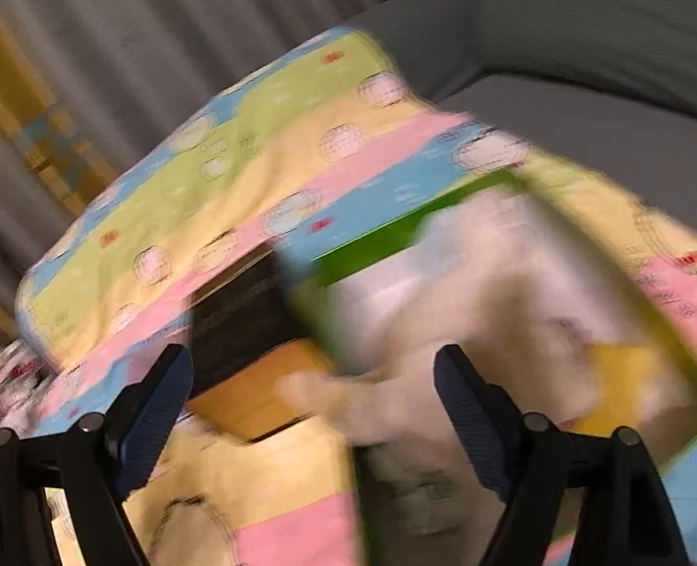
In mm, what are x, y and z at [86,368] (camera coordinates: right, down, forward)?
(-519, 185, 560)

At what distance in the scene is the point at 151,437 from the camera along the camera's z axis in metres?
0.077

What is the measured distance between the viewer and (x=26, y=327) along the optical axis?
1.854 ft

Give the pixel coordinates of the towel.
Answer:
(490, 293)

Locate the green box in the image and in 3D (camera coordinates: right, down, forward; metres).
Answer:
[374, 235], at (0.023, -0.042, 0.313)

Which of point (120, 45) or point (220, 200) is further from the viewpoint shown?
point (120, 45)

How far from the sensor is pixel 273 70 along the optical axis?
0.593 meters

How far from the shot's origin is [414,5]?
24.09 inches

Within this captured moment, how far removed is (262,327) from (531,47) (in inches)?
25.14

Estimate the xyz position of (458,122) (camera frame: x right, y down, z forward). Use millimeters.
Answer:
(180, -251, 510)

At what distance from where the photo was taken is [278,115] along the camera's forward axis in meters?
0.579

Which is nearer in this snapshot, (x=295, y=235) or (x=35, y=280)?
(x=295, y=235)

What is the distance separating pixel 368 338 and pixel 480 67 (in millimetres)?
681

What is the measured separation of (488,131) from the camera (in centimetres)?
45.7

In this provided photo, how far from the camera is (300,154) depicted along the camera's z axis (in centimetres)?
60.3

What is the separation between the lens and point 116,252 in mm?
593

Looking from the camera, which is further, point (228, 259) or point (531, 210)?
point (228, 259)

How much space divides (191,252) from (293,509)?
514mm

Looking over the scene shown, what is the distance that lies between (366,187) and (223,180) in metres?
0.283
